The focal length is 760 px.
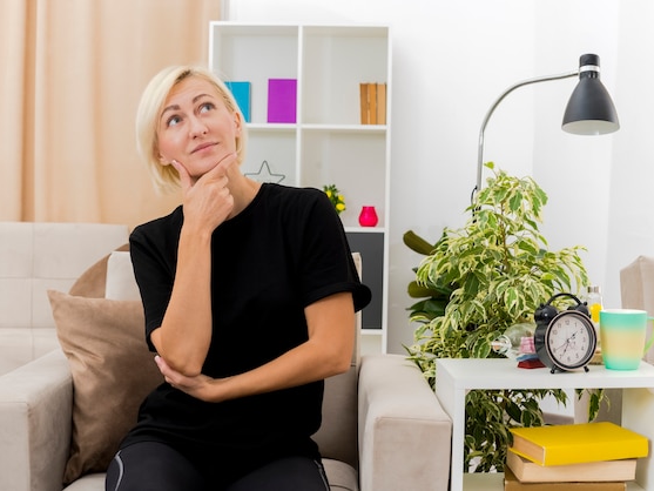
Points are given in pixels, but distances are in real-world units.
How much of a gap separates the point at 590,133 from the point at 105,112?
2.39 meters

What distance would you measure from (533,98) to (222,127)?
2.54m

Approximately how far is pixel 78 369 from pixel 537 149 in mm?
2642

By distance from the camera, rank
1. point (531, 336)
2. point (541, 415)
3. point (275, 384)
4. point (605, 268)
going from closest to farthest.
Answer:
point (275, 384) → point (531, 336) → point (541, 415) → point (605, 268)

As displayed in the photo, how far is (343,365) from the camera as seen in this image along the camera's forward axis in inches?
55.2

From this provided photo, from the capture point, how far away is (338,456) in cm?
175

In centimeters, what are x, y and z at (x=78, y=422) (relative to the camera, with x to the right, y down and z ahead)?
(-52, 37, 158)

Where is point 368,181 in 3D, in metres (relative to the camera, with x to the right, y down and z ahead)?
(0.20, -0.32, 3.73)

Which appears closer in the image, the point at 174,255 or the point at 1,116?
the point at 174,255

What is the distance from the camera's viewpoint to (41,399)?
4.73 feet

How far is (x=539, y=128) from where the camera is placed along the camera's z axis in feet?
11.9

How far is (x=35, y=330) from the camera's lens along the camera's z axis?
3245mm

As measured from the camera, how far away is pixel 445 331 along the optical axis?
195 cm

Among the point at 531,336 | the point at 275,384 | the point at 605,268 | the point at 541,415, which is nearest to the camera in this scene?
the point at 275,384

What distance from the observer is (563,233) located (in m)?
3.45

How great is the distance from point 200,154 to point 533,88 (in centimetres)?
258

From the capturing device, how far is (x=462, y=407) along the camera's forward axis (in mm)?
1415

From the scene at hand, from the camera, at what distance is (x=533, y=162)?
367 centimetres

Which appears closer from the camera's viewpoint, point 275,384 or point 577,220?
point 275,384

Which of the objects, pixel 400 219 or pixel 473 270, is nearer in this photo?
pixel 473 270

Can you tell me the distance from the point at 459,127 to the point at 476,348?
2.05 m

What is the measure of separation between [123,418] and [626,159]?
2291 mm

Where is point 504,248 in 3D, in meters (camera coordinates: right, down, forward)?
(0.45, 0.01, 1.92)
